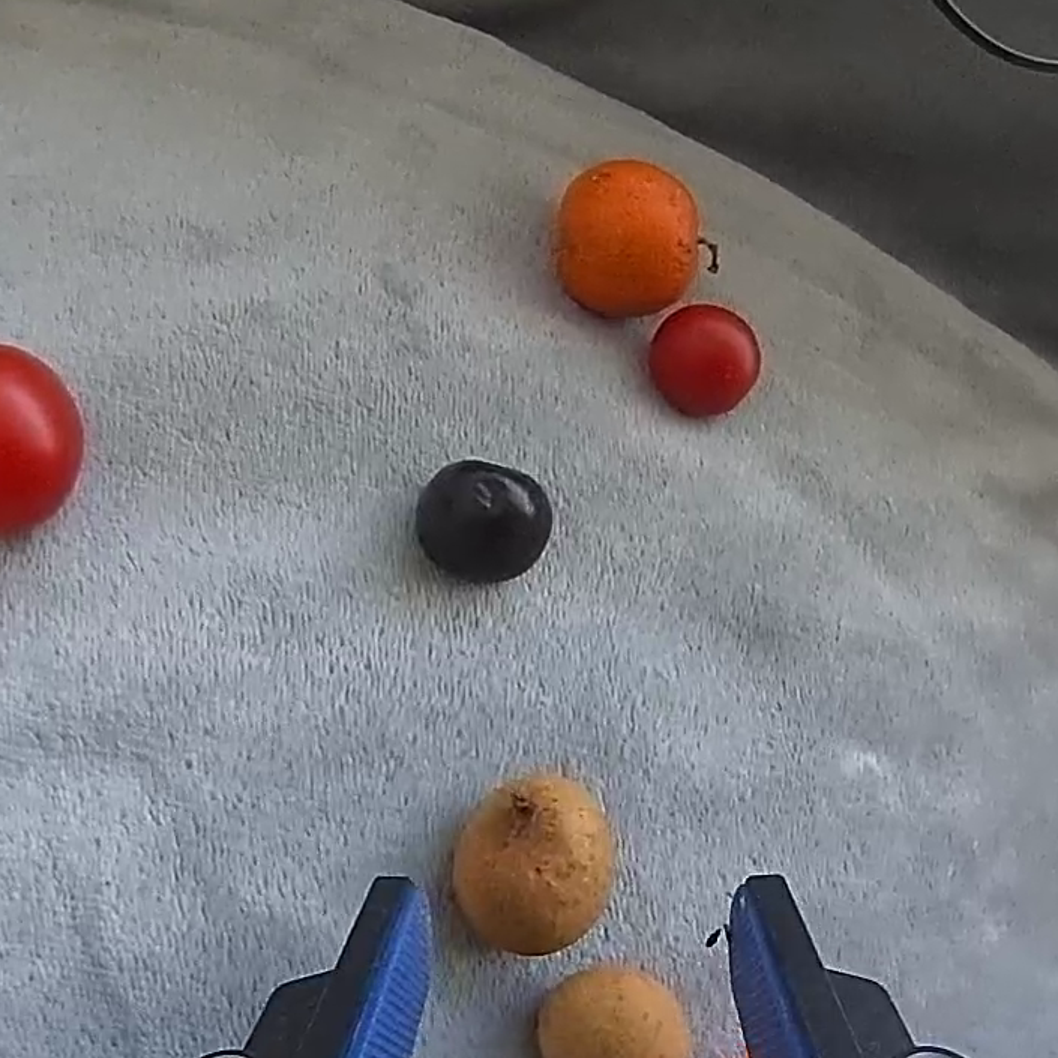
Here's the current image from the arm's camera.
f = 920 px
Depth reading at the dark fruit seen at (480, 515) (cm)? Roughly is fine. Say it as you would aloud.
sixteen centimetres

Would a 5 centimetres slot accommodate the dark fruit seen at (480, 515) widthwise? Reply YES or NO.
YES

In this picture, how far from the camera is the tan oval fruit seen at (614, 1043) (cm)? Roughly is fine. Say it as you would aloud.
fourteen centimetres

